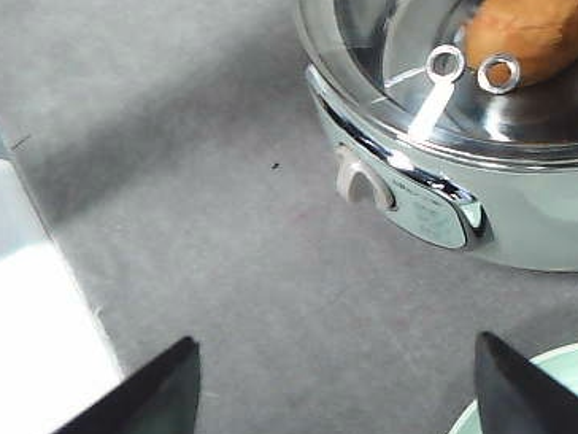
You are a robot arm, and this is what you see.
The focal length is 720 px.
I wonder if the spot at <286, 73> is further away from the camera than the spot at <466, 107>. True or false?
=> True
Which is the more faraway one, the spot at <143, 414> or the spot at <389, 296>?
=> The spot at <389, 296>
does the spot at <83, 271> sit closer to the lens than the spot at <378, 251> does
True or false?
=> False
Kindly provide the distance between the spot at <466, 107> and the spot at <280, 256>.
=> 144 millimeters
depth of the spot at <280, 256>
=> 446 millimeters
